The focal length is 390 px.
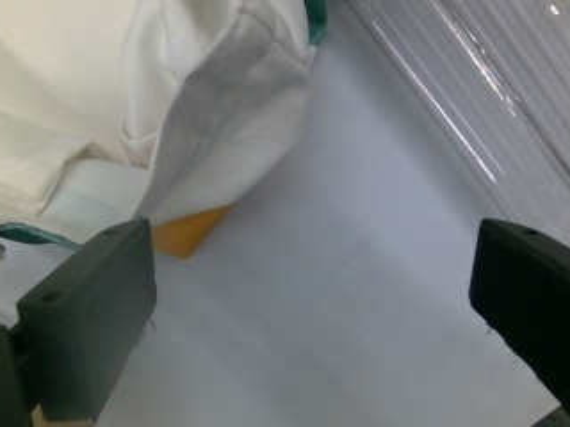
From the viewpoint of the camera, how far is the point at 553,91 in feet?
0.66

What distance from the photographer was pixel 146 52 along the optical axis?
154mm

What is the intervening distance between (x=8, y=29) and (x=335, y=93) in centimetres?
17.6

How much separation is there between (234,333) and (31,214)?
126 millimetres

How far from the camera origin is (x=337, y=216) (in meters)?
0.21

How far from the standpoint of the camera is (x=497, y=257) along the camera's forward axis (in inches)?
3.50

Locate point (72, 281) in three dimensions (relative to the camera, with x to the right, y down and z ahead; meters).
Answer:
(-0.037, 0.012, 0.067)

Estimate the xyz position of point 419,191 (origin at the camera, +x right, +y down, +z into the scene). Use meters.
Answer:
(0.072, -0.012, 0.210)

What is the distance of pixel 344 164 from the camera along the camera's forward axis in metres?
0.21

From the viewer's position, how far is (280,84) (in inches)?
5.20

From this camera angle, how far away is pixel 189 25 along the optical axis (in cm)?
14.1

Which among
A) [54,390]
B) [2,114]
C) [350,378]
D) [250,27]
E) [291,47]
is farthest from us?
[350,378]

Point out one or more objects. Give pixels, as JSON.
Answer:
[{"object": "clear box", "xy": [508, 107]}]

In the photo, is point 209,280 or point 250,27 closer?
point 250,27

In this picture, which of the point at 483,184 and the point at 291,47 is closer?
the point at 291,47

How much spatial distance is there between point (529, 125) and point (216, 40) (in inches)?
7.01

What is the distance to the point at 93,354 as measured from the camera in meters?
0.07

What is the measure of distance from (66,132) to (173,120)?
134 mm
